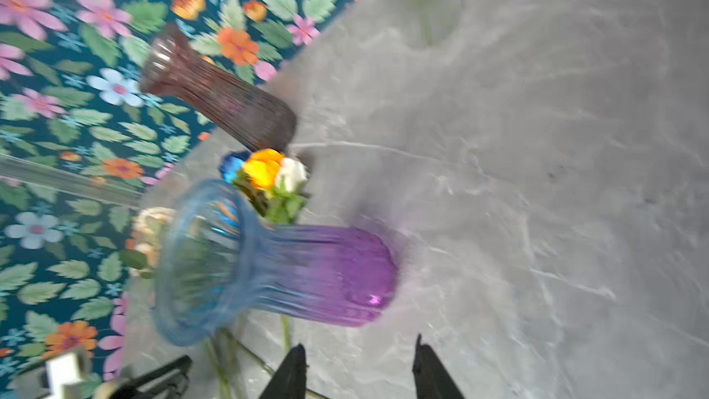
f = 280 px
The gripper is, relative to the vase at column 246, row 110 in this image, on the right.
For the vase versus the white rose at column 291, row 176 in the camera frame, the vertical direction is up.
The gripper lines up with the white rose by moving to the left.
